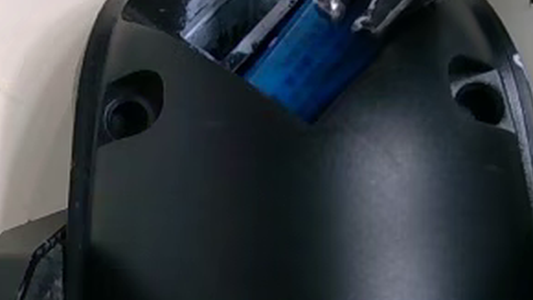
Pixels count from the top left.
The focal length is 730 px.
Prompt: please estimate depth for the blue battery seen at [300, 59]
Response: 8 centimetres

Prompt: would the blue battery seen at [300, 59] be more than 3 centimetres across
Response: no

